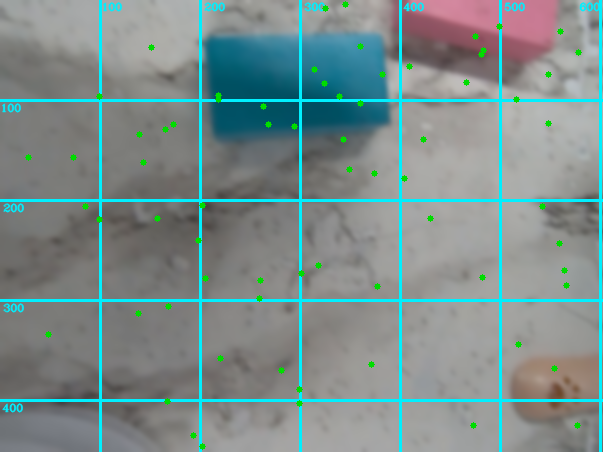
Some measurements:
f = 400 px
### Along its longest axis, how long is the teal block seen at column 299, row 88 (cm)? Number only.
5.8

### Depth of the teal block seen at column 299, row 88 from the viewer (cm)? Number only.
13.2

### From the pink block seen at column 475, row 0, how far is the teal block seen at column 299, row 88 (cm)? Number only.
7.2

